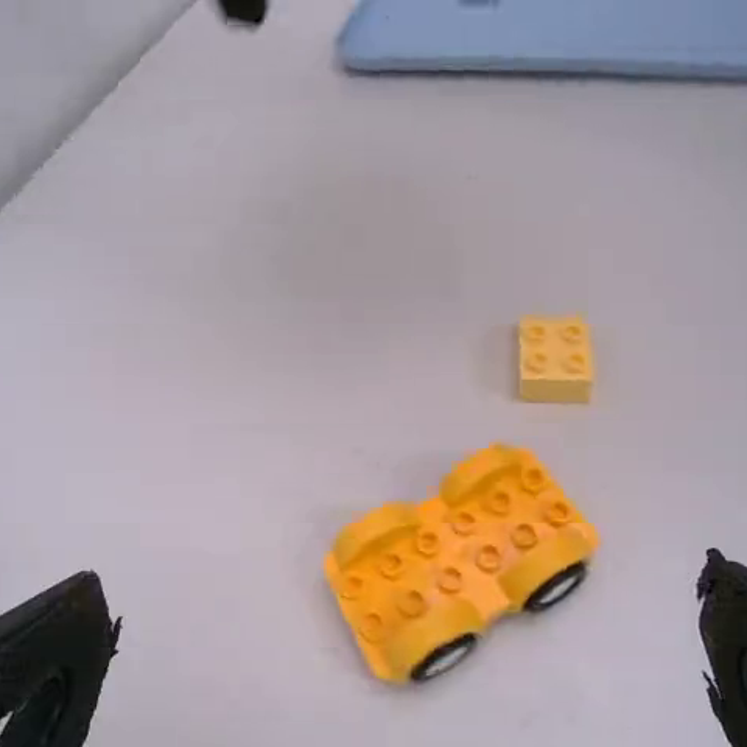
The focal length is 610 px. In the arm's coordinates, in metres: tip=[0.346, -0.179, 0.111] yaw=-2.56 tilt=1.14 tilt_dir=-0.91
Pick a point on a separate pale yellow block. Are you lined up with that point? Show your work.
Separate pale yellow block: pixel (556, 350)
Spot straight below the gripper: (477, 740)
Gap right in the picture ~ 0.049 m
Gap up in the picture ~ 0.150 m
Picture right, in the arm's axes = (cos(yaw), sin(yaw)) = (cos(-2.56), sin(-2.56)) = (-0.836, -0.549)
Picture up, in the arm's axes = (-sin(yaw), cos(yaw)) = (0.549, -0.836)
Move = gap right * picture right + gap up * picture up = 0.049 * (-0.836, -0.549) + 0.150 * (0.549, -0.836) = (0.041, -0.152) m
Target = tip + move = (0.346, -0.179) + (0.041, -0.152) = (0.387, -0.331) m
Distance to move = sqrt(0.041**2 + (-0.152)**2) = 0.157 m
Lined up (within 0.02 m)? 0.157 >= 0.02, so no
